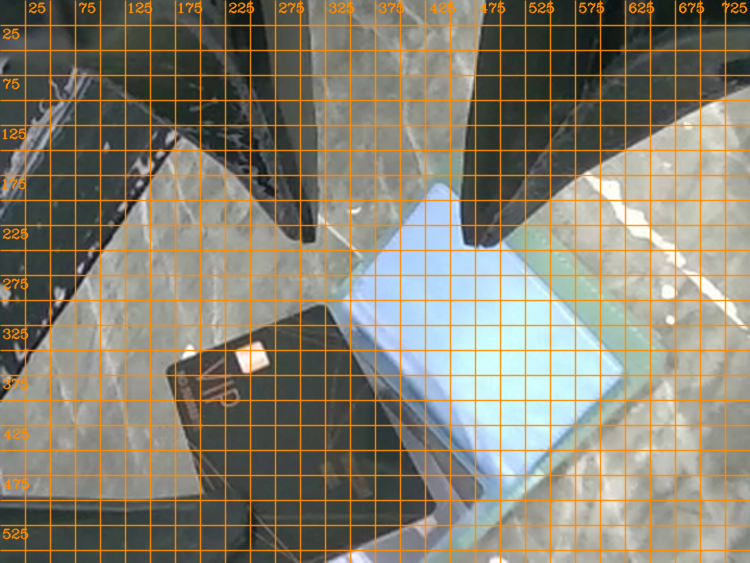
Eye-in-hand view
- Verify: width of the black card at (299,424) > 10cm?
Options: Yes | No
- No
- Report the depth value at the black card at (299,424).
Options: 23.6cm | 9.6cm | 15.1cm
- 23.6cm
